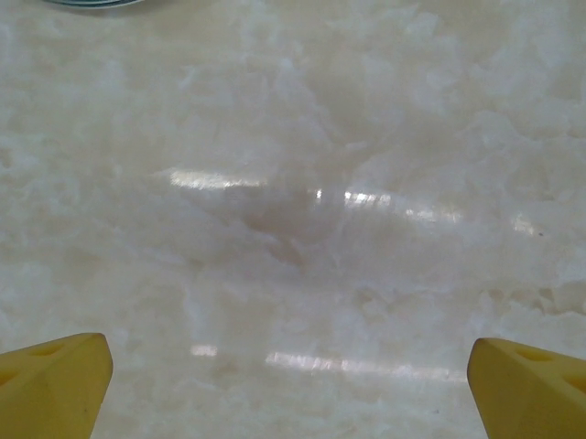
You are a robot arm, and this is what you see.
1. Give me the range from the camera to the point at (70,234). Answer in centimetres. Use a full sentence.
The range from the camera to the point at (70,234) is 25.0 centimetres.
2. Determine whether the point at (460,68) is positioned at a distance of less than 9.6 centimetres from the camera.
No.
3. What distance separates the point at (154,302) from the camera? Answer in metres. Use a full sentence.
In this image, the depth of the point at (154,302) is roughly 0.258 metres.
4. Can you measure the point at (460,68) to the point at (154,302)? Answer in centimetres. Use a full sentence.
From the point at (460,68) to the point at (154,302) it is 26.2 centimetres.
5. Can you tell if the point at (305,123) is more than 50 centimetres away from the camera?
No.
